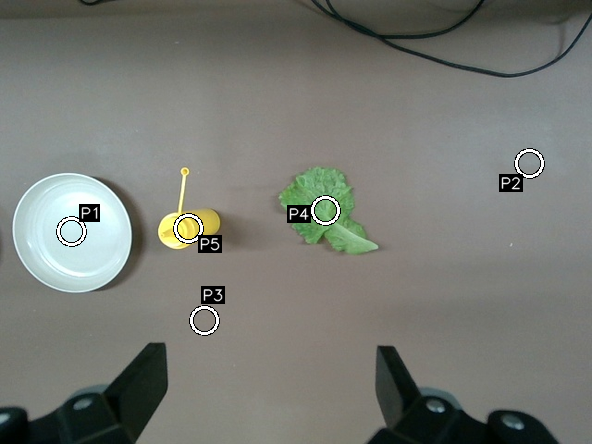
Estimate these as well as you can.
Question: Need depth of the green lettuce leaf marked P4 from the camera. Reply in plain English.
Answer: The distance between the lens and the green lettuce leaf marked P4 is 57.3 centimeters.

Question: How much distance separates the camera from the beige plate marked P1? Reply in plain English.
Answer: The picture puts the beige plate marked P1 at a depth of 60.2 centimeters.

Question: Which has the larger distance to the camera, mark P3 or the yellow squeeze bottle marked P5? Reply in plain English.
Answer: Of the pair mark P3 and the yellow squeeze bottle marked P5, the one farther out is mark P3.

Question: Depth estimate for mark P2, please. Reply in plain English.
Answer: Looking through the camera, mark P2 is about 57.9 centimeters away.

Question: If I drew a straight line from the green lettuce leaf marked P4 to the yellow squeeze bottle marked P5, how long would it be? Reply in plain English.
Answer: The Euclidean distance from the green lettuce leaf marked P4 to the yellow squeeze bottle marked P5 measures 21.8 centimeters.

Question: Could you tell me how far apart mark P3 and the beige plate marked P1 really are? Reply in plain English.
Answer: distance from mark P3 to the beige plate marked P1 is roughly 27.1 centimeters

